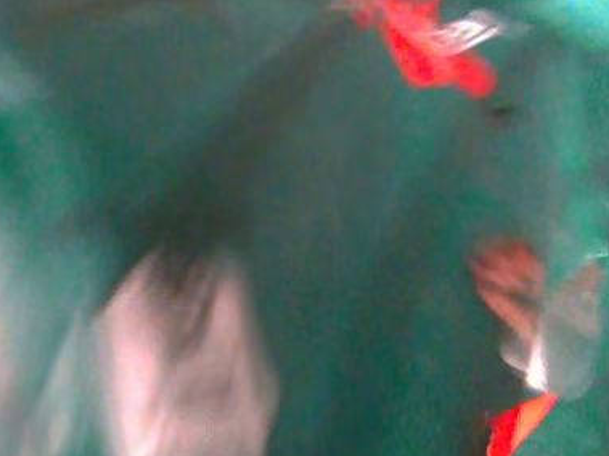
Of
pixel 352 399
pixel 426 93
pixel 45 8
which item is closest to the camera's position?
pixel 352 399

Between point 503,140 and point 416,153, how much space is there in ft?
0.11

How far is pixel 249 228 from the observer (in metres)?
0.13

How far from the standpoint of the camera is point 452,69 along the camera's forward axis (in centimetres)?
18.2

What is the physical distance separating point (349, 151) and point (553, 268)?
66 mm

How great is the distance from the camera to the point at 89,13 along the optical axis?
0.475 ft

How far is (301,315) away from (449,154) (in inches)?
2.92

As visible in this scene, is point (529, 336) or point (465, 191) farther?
point (465, 191)

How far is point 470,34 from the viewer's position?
0.19 m

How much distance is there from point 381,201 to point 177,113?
2.42 inches

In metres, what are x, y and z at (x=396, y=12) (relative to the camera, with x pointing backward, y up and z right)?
(-0.186, 0.076, 0.032)

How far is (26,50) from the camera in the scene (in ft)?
0.44

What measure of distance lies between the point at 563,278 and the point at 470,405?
0.157 ft

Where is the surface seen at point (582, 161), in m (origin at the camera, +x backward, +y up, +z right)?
(-0.169, 0.021, 0.087)

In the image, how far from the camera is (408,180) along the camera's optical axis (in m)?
0.15

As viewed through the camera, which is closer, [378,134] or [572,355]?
[572,355]

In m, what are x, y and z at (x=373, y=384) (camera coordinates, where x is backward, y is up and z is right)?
(-0.124, -0.037, 0.016)

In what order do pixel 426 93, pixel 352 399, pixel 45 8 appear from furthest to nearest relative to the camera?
pixel 426 93 → pixel 45 8 → pixel 352 399

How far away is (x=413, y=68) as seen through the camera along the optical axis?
0.581 ft

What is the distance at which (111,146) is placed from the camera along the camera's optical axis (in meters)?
0.13

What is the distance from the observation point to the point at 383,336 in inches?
5.14

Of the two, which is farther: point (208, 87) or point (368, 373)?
point (208, 87)

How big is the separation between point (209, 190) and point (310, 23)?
7.3 cm
